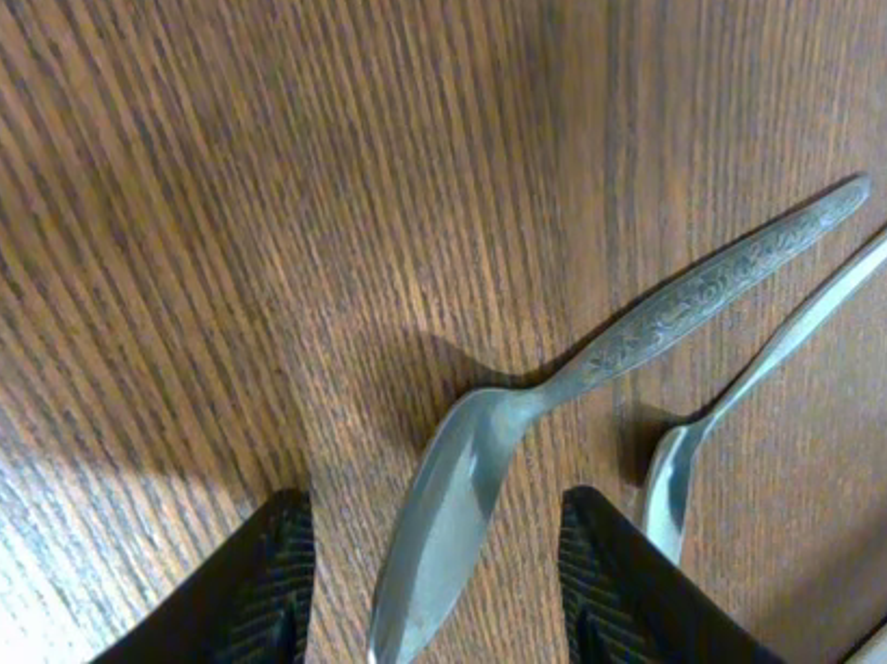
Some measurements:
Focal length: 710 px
If a pointer landed on the slim plain silver spoon at pixel [821, 308] when it was meant for the silver patterned-handle spoon at pixel [656, 327], which direction would correct it, right or left? Left.
If the slim plain silver spoon at pixel [821, 308] were slid sideways to the nearer side edge of the photo, which edge would it reach, left or right? Right.
